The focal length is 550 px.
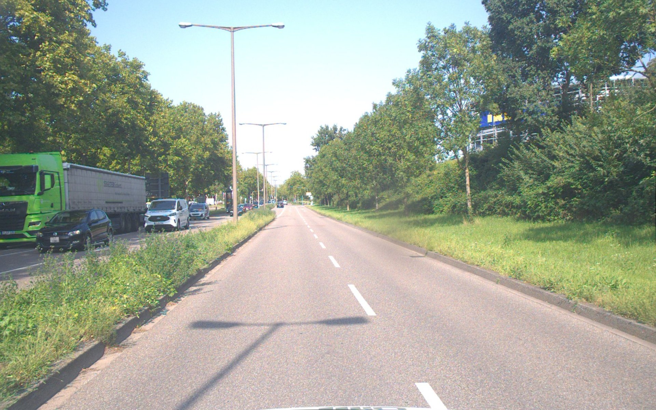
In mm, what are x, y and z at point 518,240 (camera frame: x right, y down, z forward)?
(5798, 1170, 17307)

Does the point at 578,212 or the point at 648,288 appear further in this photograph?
the point at 578,212

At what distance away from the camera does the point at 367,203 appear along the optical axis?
7807cm

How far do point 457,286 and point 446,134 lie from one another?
54.6 feet

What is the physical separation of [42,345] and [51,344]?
111 millimetres

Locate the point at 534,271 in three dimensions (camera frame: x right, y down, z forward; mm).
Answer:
(3667, 1217, 10078)

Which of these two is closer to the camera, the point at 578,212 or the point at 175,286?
the point at 175,286

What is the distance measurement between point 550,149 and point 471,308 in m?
19.4

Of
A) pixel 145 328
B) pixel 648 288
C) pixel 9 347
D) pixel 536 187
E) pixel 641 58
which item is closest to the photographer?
pixel 9 347

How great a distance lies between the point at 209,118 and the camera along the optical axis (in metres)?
78.3

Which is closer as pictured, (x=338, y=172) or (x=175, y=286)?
(x=175, y=286)

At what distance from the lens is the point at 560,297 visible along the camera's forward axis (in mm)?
8672

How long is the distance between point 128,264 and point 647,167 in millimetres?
15974

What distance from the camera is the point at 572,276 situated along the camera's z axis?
938 cm

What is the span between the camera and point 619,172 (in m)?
18.4

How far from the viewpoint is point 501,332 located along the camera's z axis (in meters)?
6.76

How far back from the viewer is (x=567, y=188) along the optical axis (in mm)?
21624

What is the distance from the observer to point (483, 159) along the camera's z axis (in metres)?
43.0

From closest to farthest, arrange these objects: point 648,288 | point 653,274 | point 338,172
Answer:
1. point 648,288
2. point 653,274
3. point 338,172

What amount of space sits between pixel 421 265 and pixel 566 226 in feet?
25.1

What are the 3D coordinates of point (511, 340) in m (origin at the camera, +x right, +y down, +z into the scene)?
(2.06, 1.53, 6.38)

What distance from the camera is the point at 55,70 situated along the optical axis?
2257 cm

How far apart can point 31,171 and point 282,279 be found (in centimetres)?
1559
